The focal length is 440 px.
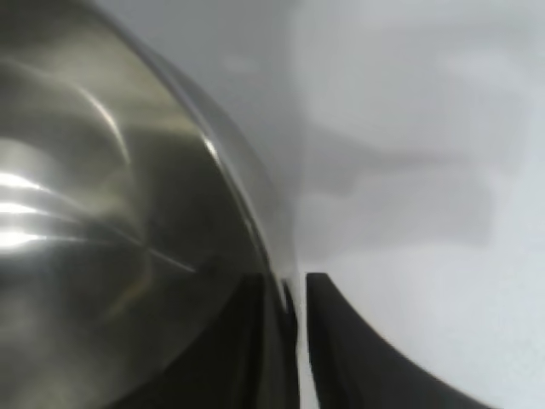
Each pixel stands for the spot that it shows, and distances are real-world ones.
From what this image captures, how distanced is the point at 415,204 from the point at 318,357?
4.56 inches

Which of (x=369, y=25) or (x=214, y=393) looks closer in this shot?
(x=214, y=393)

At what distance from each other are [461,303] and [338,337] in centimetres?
13.1

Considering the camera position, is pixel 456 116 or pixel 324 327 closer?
pixel 324 327

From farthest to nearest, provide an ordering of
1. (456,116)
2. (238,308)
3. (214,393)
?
(456,116), (238,308), (214,393)

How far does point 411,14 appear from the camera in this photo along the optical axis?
19.3 centimetres

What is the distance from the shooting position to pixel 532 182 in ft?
0.60

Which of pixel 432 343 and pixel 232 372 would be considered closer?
pixel 232 372

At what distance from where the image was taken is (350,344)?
0.08 metres

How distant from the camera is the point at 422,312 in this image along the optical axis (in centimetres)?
19.9

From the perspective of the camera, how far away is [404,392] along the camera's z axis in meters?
0.07

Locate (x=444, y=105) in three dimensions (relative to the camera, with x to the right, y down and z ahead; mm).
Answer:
(73, -39, 190)

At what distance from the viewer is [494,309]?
0.626 feet

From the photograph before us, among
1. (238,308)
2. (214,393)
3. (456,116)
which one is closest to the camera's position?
(214,393)

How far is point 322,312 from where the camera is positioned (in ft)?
0.32

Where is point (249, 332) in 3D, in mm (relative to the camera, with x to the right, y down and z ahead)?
(-5, 28, 89)

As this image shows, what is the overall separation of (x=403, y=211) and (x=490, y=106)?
0.06 m

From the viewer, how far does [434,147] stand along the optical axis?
0.631 feet

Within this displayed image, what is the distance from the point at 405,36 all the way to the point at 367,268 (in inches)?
4.16

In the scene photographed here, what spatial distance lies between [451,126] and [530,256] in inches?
2.50

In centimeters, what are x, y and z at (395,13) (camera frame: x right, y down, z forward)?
(5.3, -8.0, 19.5)

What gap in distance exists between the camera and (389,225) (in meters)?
0.20

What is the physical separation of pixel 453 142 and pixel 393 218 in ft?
0.14
